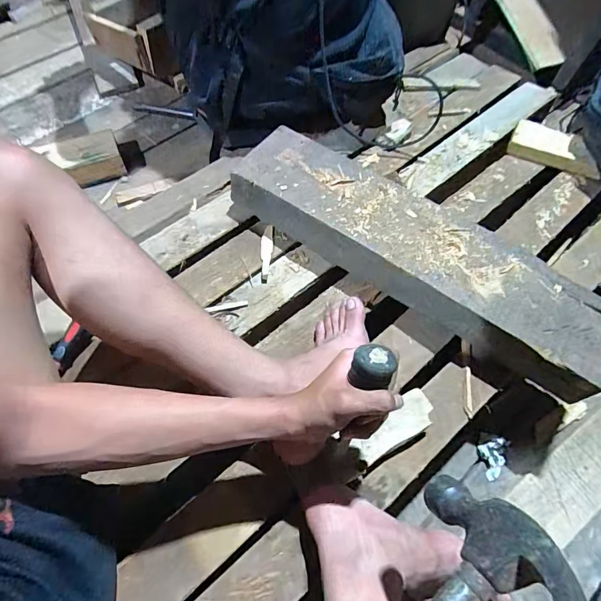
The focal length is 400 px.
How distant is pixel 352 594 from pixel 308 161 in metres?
0.556

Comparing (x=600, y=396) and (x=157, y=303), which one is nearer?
(x=157, y=303)

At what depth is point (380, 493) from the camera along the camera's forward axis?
0.493 m

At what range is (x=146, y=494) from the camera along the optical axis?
466mm

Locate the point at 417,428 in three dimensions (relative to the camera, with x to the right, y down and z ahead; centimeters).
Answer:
(13.9, 15.6, 50.9)

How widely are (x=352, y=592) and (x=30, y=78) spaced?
1.334 metres

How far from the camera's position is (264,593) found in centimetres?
43.0

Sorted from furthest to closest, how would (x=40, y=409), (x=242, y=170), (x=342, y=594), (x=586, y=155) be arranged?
1. (x=586, y=155)
2. (x=242, y=170)
3. (x=342, y=594)
4. (x=40, y=409)

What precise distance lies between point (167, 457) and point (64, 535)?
12.2 cm

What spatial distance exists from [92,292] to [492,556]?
362mm

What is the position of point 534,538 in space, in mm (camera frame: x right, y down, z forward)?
(122, 126, 229)

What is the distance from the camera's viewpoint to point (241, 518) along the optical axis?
469 millimetres

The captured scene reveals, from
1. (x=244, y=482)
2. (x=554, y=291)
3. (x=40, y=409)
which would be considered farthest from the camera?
(x=554, y=291)

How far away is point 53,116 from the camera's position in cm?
100.4

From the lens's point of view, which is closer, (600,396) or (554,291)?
(554,291)

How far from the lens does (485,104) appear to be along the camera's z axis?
34.08 inches

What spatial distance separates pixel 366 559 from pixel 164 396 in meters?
0.234

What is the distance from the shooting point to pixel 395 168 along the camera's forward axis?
2.522 ft

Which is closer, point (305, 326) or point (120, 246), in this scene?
point (120, 246)

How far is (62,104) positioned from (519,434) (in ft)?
4.182

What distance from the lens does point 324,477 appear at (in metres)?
0.479

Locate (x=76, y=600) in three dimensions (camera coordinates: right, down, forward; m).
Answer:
(-0.197, 0.261, 0.335)

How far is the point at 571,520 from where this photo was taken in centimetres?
58.8
